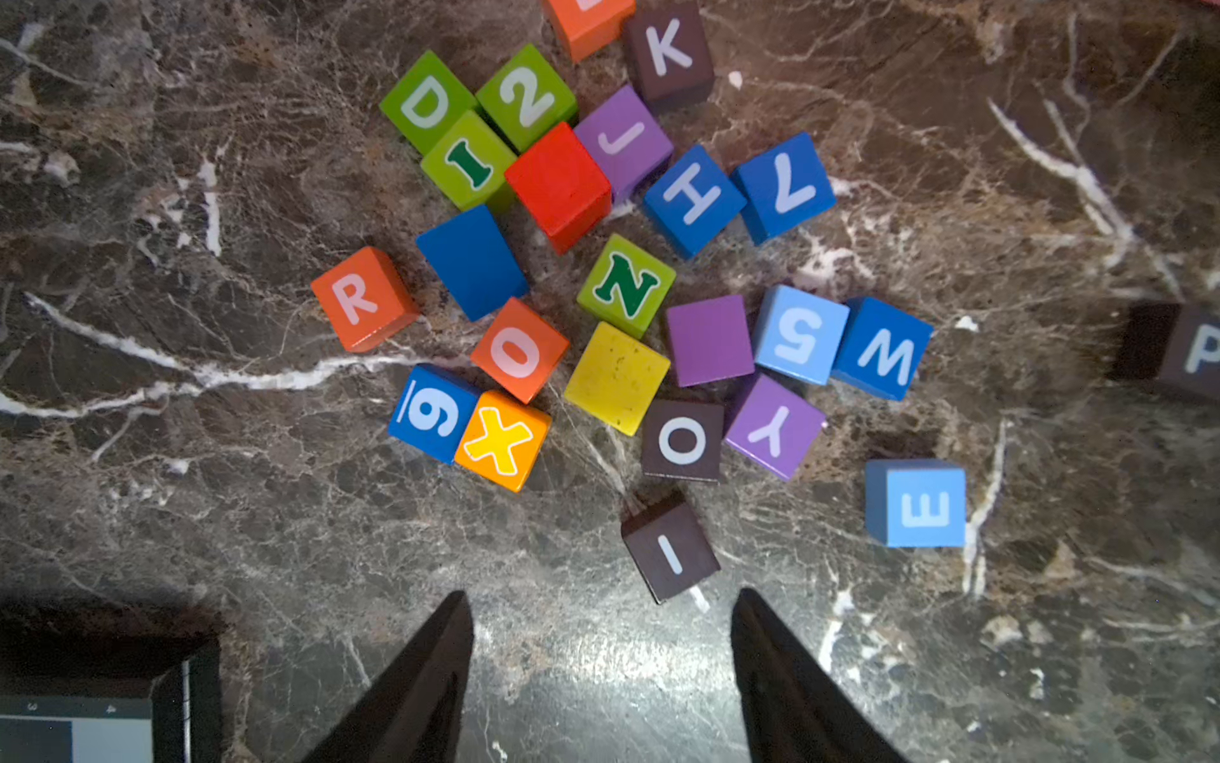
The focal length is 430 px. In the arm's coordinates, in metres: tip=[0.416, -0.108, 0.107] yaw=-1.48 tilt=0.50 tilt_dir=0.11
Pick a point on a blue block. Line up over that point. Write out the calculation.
Blue block: pixel (684, 186)
Where the gripper would land: (602, 501)
Offset right in the image: about 0.033 m
Offset up in the image: about 0.119 m
Image right, in the arm's axes = (cos(yaw), sin(yaw)) = (cos(-1.48), sin(-1.48)) = (0.091, -0.996)
Image up, in the arm's axes = (-sin(yaw), cos(yaw)) = (0.996, 0.091)
Move = offset right * image right + offset up * image up = 0.033 * (0.091, -0.996) + 0.119 * (0.996, 0.091) = (0.122, -0.022) m
New position = tip + move = (0.416, -0.108) + (0.122, -0.022) = (0.538, -0.130) m
Length of the move = sqrt(0.122^2 + (-0.022)^2) = 0.124 m
Already lined up (within 0.02 m)? 0.124 >= 0.02, so no
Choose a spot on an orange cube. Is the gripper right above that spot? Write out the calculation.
Orange cube: pixel (518, 353)
Where the gripper would land: (602, 501)
Offset right in the image: about -0.032 m
Offset up in the image: about 0.058 m
Image right, in the arm's axes = (cos(yaw), sin(yaw)) = (cos(-1.48), sin(-1.48)) = (0.091, -0.996)
Image up, in the arm's axes = (-sin(yaw), cos(yaw)) = (0.996, 0.091)
Move = offset right * image right + offset up * image up = -0.032 * (0.091, -0.996) + 0.058 * (0.996, 0.091) = (0.055, 0.037) m
New position = tip + move = (0.416, -0.108) + (0.055, 0.037) = (0.471, -0.071) m
Length of the move = sqrt(0.055^2 + 0.037^2) = 0.066 m
Lined up (within 0.02 m)? 0.066 >= 0.02, so no
